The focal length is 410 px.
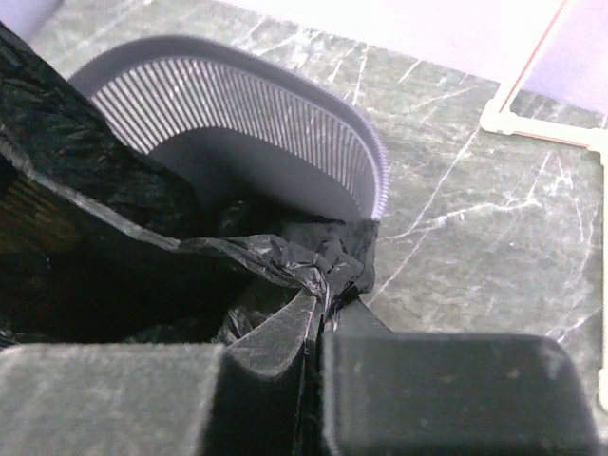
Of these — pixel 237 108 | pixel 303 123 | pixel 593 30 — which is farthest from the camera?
pixel 593 30

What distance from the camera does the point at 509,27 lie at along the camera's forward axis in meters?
0.561

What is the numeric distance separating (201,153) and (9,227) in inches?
7.45

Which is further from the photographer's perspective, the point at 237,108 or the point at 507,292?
the point at 507,292

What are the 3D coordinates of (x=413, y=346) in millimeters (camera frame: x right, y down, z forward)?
(9, 10, 33)

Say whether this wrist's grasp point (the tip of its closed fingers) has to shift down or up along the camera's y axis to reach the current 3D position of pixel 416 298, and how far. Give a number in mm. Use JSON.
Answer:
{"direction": "down", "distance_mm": 75}

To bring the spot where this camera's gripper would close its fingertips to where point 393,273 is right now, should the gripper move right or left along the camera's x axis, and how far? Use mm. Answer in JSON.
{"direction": "right", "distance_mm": 110}

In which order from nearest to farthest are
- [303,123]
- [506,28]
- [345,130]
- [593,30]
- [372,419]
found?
[372,419] < [345,130] < [303,123] < [593,30] < [506,28]

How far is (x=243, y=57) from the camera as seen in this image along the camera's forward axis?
0.313 m

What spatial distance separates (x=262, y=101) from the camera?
34.4cm

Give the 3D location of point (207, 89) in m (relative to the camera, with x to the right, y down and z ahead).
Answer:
(-0.081, -0.118, 0.362)

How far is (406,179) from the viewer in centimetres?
59.2

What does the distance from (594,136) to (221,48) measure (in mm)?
560

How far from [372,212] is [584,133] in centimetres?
50.6

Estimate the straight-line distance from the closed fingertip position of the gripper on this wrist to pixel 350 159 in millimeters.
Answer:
193

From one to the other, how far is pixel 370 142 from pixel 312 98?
0.192ft

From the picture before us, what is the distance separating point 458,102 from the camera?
2.083 ft

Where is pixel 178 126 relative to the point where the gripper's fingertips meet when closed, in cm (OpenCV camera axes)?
(-12.7, -11.3, 25.0)

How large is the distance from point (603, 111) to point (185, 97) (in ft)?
2.067

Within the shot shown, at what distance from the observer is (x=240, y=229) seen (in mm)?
489

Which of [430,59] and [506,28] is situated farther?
[430,59]

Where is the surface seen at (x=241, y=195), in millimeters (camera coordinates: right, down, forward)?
(-72, -39, 495)

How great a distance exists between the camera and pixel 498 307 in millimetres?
514

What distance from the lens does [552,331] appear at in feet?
1.630

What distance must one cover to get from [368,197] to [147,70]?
20.3 centimetres

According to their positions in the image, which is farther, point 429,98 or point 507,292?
point 429,98

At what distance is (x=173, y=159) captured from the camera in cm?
42.6
